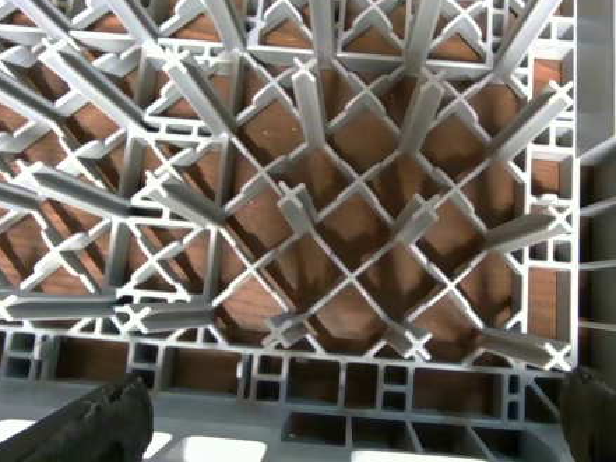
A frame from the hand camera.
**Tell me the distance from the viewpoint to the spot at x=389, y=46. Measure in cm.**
27.7

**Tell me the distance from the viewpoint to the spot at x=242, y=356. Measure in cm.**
25.5

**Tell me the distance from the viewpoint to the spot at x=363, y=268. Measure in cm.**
24.8

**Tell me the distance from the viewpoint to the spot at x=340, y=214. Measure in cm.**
26.6

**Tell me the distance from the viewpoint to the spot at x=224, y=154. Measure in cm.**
26.9

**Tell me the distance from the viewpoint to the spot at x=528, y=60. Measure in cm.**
26.0

